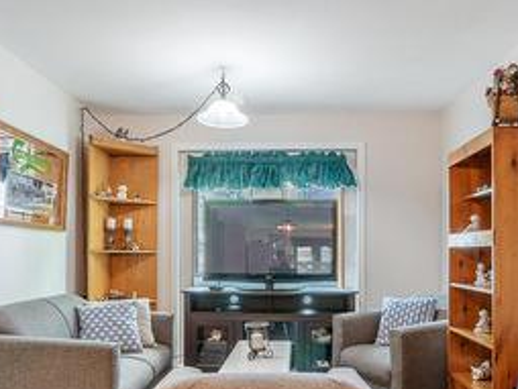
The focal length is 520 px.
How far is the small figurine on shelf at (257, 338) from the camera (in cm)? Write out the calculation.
Endpoints: (255, 321), (261, 358)
Physical size ~ 23.1 cm
Apparent size = sqrt((261 - 255)**2 + (358 - 321)**2) = 37 px
Distance from the camera = focal length * physical size / apparent size = 520 * 23.1 / 37 = 324.6 cm
